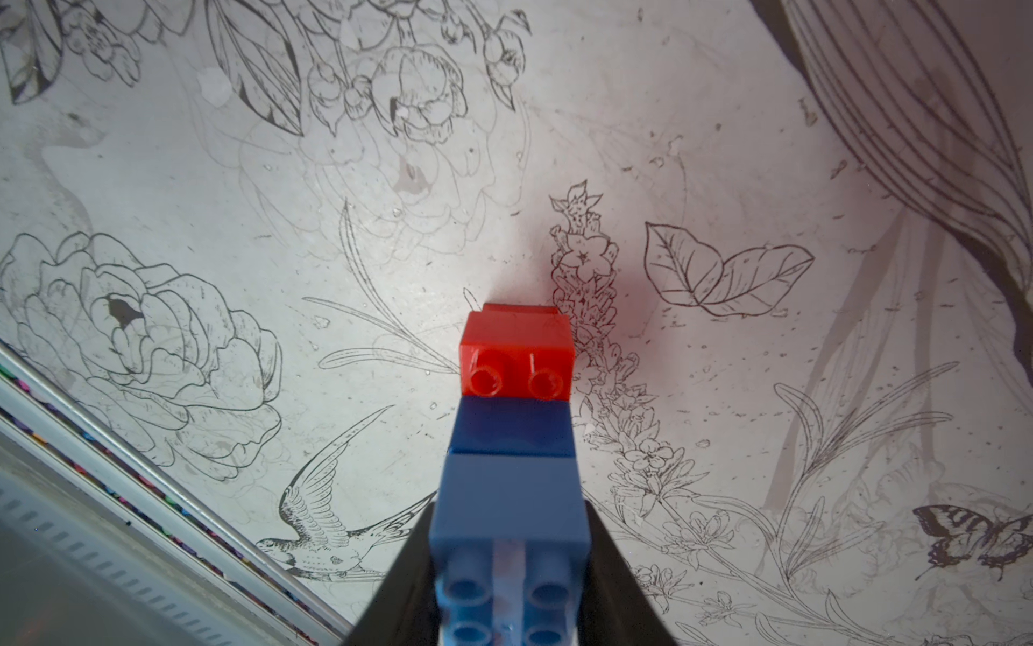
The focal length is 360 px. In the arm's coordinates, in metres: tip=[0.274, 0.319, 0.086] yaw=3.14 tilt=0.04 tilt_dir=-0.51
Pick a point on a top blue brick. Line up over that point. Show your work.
Top blue brick: pixel (510, 502)
Spot straight below the gripper: (510, 524)
Gap right in the picture ≈ 0.001 m
Gap up in the picture ≈ 0.020 m
Picture right, in the arm's axes = (cos(yaw), sin(yaw)) = (cos(3.14), sin(3.14)) = (-1.000, 0.002)
Picture up, in the arm's axes = (-sin(yaw), cos(yaw)) = (-0.002, -1.000)
Move = gap right × picture right + gap up × picture up = 0.001 × (-1.000, 0.002) + 0.020 × (-0.002, -1.000) = (-0.001, -0.020) m
Goal = tip + move = (0.274, 0.319) + (-0.001, -0.020) = (0.273, 0.299) m
Distance to move = √((-0.001)² + (-0.020)²) = 0.02002 m
Lined up before moving (within 0.02 m)? 0.02002 ≥ 0.02, so no
